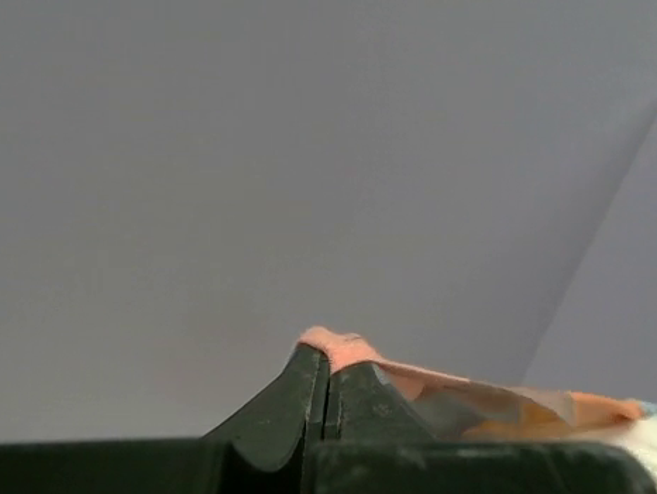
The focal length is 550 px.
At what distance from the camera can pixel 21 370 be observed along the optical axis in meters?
0.666

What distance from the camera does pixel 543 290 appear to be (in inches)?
36.18

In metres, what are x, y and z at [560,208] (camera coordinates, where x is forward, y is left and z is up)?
(0.834, -0.357, 0.060)

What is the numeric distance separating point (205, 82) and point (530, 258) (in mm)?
566

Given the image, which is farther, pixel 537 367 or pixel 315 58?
pixel 537 367

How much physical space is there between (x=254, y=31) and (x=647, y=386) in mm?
741

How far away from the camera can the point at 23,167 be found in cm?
55.3

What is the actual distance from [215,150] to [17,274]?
9.72 inches

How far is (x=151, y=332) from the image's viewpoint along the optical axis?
2.281 ft

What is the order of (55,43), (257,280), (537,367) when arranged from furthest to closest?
1. (537,367)
2. (257,280)
3. (55,43)

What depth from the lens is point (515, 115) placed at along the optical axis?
71.4 centimetres

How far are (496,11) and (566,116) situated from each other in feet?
0.646

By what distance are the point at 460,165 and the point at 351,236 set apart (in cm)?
17.0

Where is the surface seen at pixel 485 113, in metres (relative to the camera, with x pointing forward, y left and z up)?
(0.695, -0.199, 0.167)

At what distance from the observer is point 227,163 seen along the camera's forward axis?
0.616 metres

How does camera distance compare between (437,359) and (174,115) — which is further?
(437,359)

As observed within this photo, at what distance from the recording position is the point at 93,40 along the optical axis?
1.703 feet

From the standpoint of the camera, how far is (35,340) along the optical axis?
2.146 feet

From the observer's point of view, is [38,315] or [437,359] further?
[437,359]

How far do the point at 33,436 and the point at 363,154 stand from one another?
1.796 feet

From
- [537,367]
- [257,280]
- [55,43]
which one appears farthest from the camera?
[537,367]

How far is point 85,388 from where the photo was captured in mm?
705

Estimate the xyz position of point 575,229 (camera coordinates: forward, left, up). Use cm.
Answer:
(87.2, -39.9, 2.9)
